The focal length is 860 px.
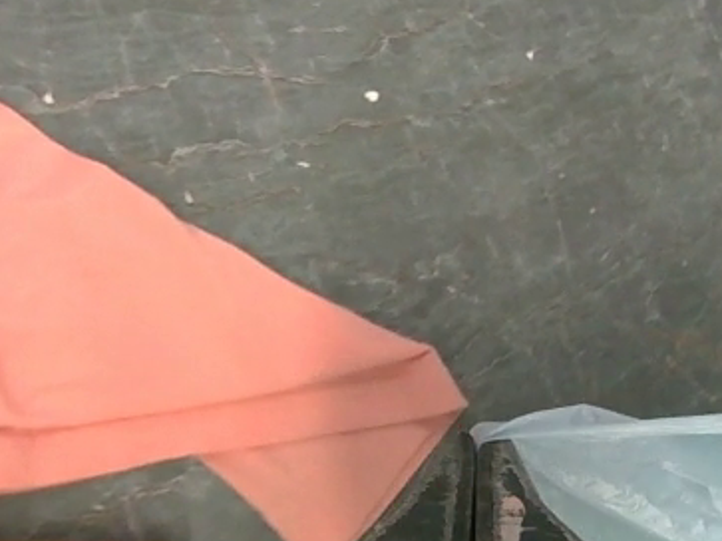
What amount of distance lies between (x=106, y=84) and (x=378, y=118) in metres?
0.13

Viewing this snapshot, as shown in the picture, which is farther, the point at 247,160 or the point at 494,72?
the point at 494,72

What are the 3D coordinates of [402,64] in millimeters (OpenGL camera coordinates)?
(25, 111, -480)

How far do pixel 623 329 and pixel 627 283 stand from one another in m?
0.03

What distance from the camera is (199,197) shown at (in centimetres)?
44.2

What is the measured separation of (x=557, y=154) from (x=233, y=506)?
256 millimetres

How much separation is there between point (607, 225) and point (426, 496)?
15.44 inches

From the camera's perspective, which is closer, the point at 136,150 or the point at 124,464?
the point at 124,464

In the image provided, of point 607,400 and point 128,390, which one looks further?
point 607,400

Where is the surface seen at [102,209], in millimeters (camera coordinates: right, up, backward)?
(-115, 26, -416)

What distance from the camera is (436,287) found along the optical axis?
1.474 ft

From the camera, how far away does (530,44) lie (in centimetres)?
49.7

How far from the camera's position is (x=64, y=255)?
41.0 cm

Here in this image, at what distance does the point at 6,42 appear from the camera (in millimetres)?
447

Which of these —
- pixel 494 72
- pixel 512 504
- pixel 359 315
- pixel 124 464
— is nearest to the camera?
pixel 512 504

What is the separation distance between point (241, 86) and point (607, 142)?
204 millimetres

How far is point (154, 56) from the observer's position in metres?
0.46

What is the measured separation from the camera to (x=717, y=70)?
1.690 feet

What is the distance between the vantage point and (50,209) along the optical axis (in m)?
0.41

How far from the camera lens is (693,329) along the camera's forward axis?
1.532 ft

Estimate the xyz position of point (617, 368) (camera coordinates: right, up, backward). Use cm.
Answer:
(14.0, -5.4, -45.3)

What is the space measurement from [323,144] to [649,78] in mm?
202

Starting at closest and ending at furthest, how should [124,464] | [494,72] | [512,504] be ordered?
1. [512,504]
2. [124,464]
3. [494,72]
